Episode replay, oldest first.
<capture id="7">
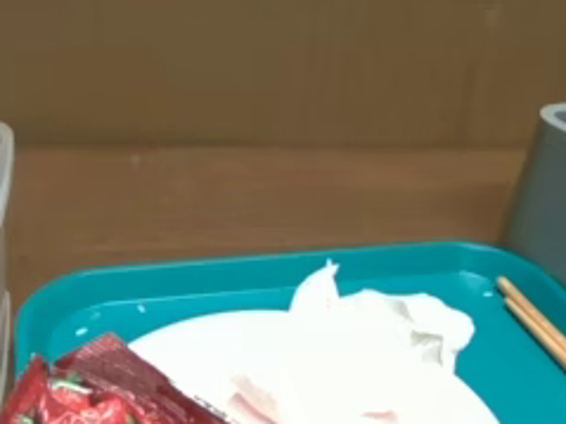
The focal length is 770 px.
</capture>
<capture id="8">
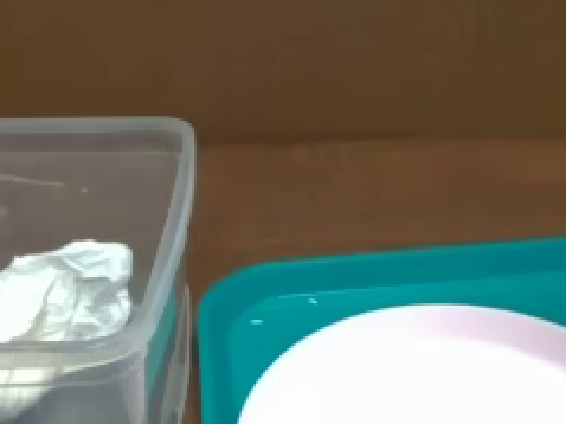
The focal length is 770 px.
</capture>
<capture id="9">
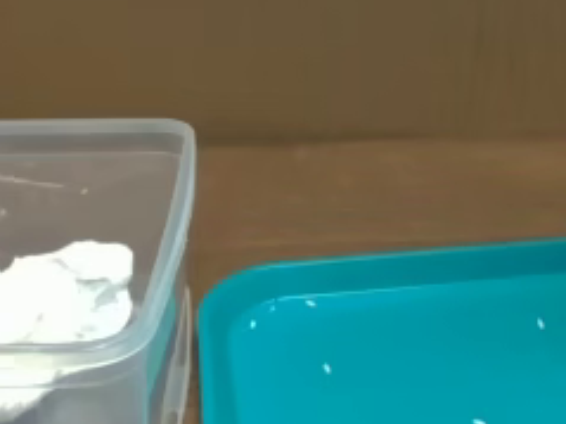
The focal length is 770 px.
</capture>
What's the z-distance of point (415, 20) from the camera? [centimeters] The image puts point (415, 20) at a depth of 57.9 cm.
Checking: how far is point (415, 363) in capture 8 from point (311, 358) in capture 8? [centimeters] Straight-line distance, point (415, 363) in capture 8 to point (311, 358) in capture 8: 5.1 cm.
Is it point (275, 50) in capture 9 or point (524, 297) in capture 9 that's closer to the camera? Weighing point (275, 50) in capture 9 against point (524, 297) in capture 9 for camera distance, the nearer is point (524, 297) in capture 9.
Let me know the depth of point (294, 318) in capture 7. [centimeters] The estimated depth of point (294, 318) in capture 7 from the camera is 37.0 cm.
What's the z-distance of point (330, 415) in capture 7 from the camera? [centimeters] Point (330, 415) in capture 7 has a depth from the camera of 34.2 cm.
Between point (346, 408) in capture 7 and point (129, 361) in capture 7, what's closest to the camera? Out of point (346, 408) in capture 7 and point (129, 361) in capture 7, closest to the camera is point (129, 361) in capture 7.
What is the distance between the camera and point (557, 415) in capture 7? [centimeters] Point (557, 415) in capture 7 is at a depth of 36.7 cm.
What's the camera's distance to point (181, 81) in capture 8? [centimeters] The camera sees point (181, 81) in capture 8 at a depth of 60.2 cm.
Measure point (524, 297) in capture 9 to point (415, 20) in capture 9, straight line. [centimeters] The vector from point (524, 297) in capture 9 to point (415, 20) in capture 9 has a length of 25.1 cm.
